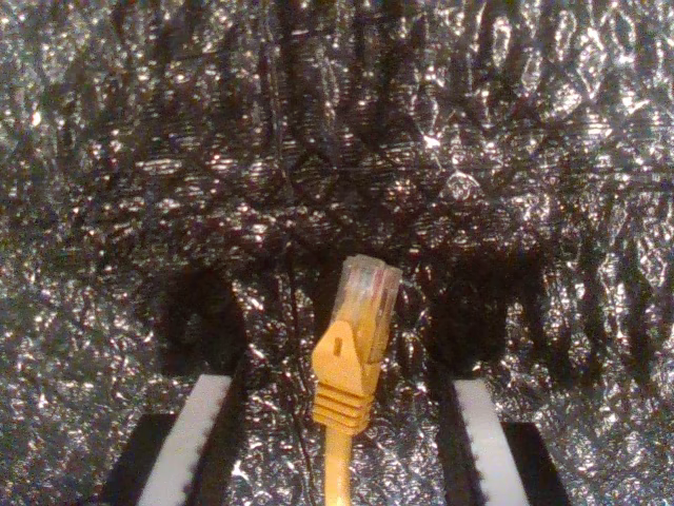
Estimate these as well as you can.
Please report the distance between the lens and the spot at pixel (520, 308). 5.6 inches
Let me know the depth of the spot at pixel (316, 30). 4.8 inches
From the camera, how far is the spot at pixel (419, 421)? 6.0 inches
